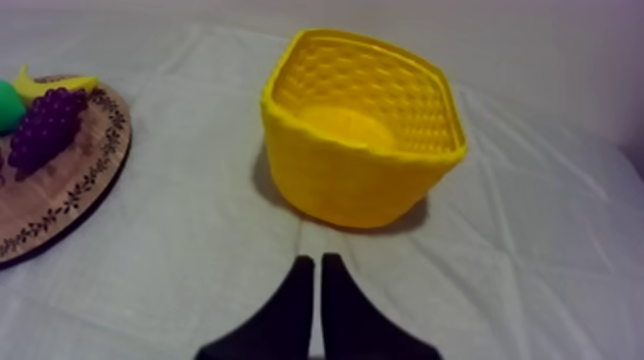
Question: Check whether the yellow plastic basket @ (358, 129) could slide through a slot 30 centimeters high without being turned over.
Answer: Yes.

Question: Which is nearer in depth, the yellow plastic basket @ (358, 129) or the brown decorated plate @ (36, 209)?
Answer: The brown decorated plate.

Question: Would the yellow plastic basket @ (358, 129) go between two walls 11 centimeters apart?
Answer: No.

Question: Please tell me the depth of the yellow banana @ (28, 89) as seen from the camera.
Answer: 33.3 centimeters.

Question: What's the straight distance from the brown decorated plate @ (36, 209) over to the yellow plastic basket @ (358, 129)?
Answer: 37.5 centimeters.

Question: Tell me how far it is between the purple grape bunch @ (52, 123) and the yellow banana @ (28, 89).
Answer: 10.2 centimeters.

